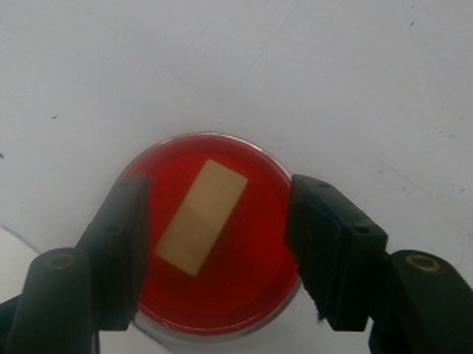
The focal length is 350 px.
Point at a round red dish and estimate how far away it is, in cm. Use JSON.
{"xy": [250, 255], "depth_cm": 13.0}
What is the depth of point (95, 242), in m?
0.073
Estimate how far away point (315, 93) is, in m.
0.162
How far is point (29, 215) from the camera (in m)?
0.148
